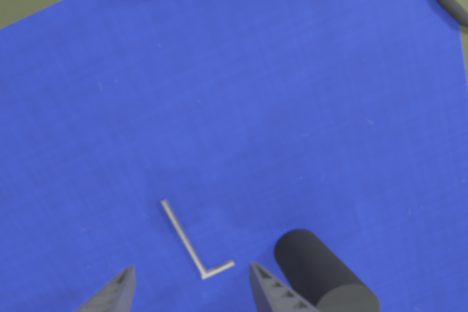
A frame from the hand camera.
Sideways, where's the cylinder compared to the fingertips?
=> The side-to-side move that centers the gripper on the cylinder is 0.07 m to the right.
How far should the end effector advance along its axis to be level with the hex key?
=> In the gripper's forward direction, the gap from the tips to the hex key measures 0.04 m.
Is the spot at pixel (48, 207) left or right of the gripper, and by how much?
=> The left/right gap between the gripper fingers and the spot at pixel (48, 207) measures 0.10 m to the left.
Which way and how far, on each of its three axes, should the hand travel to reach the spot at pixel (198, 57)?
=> Relative to the jaws and in their own frame, the spot at pixel (198, 57) is 0.01 m to the right, 0.12 m up and 0.05 m forward.
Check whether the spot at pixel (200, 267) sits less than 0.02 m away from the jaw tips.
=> No
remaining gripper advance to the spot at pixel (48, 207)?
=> In the gripper's forward direction, the gap from the tips to the spot at pixel (48, 207) measures 0.04 m.
